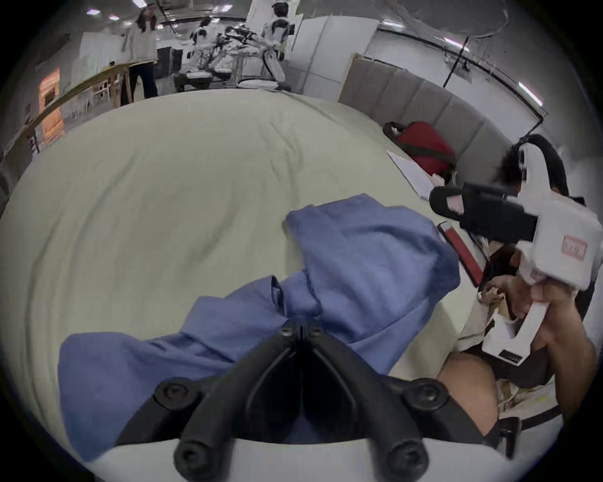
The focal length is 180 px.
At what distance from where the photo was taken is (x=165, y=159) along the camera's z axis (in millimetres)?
206

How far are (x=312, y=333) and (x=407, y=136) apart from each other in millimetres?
765

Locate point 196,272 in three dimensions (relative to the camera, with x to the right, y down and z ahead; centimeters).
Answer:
(-9.1, 2.7, 13.7)

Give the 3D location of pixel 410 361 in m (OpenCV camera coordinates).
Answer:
(0.116, 0.127, 0.139)

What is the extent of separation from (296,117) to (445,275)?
1.736ft

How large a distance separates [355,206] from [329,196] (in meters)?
0.05

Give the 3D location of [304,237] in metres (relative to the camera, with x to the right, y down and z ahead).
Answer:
(0.003, -0.004, 0.163)

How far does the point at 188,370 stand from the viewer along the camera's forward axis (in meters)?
0.09

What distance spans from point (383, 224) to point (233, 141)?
288 millimetres

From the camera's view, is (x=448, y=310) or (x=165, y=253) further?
(x=448, y=310)

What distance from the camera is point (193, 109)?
0.36 metres

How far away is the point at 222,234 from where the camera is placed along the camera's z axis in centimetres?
16.5

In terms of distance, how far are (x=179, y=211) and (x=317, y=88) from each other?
3245 millimetres

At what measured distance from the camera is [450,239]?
298mm

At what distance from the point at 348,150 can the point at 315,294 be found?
0.38 meters

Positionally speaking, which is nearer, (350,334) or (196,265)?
(350,334)

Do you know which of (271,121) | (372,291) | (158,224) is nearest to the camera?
(372,291)

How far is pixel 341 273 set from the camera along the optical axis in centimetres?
13.2

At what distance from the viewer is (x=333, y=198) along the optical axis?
9.87 inches

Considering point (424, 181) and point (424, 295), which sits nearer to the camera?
point (424, 295)

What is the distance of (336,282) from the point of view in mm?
131

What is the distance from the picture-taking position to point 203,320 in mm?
107

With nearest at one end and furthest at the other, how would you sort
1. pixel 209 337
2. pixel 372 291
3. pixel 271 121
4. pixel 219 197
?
pixel 209 337, pixel 372 291, pixel 219 197, pixel 271 121
